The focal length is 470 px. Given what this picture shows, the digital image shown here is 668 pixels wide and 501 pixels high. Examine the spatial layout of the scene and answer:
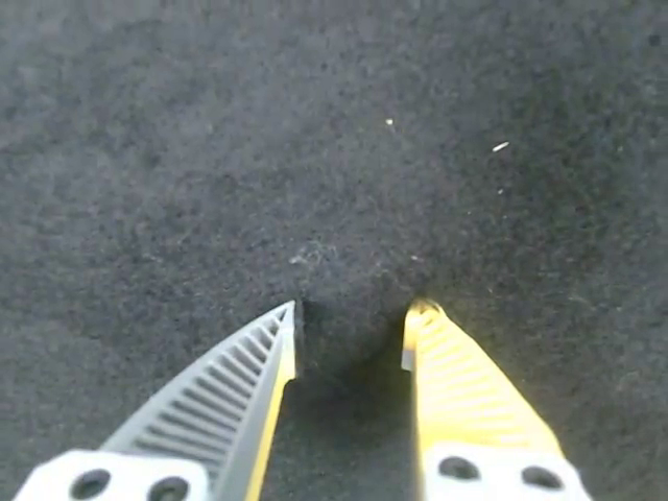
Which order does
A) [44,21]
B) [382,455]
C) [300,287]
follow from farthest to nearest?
1. [382,455]
2. [300,287]
3. [44,21]

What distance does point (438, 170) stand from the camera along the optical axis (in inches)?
3.99

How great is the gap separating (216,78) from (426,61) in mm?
41

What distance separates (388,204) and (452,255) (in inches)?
0.78

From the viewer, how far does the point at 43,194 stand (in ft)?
0.340

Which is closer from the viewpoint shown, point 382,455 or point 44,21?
point 44,21

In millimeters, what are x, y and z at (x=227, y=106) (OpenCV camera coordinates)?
(-19, -28, 96)

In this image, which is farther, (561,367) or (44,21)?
(561,367)

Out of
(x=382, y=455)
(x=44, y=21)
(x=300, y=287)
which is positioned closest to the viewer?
(x=44, y=21)

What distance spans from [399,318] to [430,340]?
14 millimetres

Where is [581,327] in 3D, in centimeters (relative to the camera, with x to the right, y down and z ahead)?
(6.4, 2.0, 11.8)

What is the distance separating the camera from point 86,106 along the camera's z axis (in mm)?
96

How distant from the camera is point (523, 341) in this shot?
0.119 metres

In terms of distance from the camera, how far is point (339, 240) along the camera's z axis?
10.8 centimetres

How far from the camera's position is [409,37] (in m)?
0.090

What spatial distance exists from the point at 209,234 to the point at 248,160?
0.020 meters

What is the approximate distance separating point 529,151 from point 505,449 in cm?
5.9

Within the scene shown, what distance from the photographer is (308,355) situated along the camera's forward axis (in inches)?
4.78

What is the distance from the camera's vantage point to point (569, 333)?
118 millimetres

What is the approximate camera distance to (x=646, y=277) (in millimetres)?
112

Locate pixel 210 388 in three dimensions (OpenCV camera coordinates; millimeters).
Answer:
(-21, 27, 89)

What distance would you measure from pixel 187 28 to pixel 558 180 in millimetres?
82

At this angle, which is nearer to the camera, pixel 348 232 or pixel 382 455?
pixel 348 232
